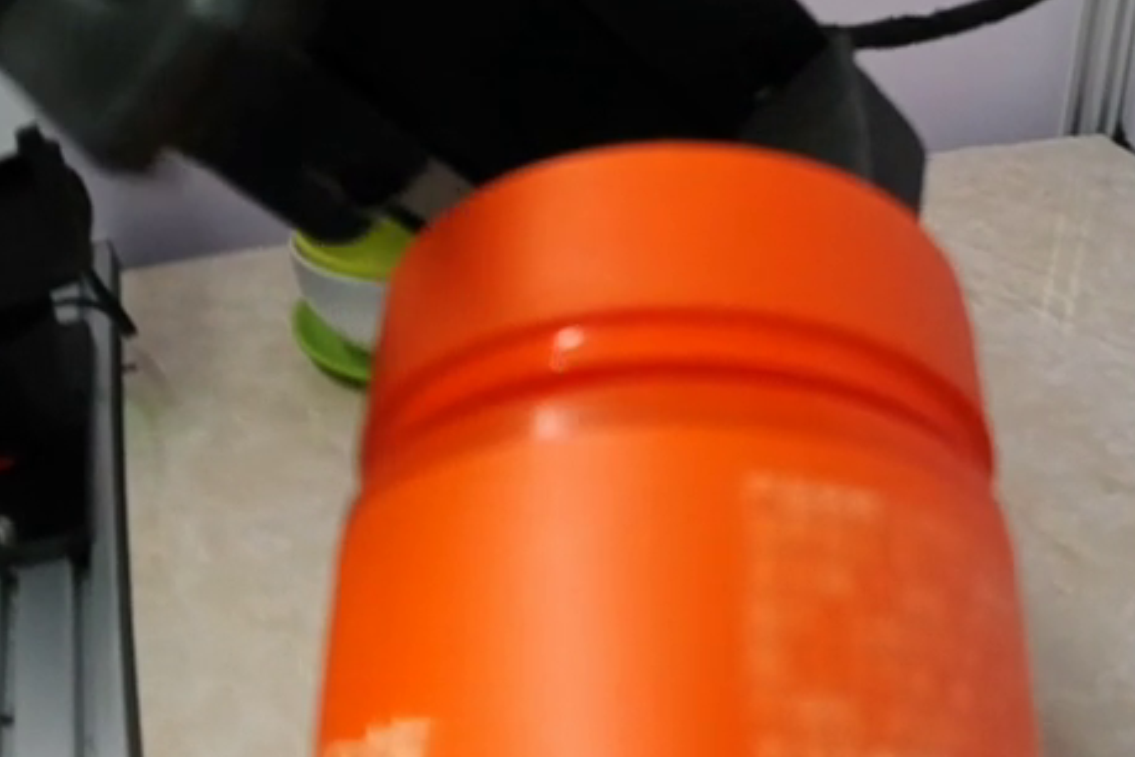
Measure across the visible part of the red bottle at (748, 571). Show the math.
Actual span: about 4.4 cm
Edges: (340, 571), (1012, 571)
Span in the image = 1012 - 340 = 672 px
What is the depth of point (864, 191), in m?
0.088
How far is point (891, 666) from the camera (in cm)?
6.8
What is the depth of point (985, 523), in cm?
8.0
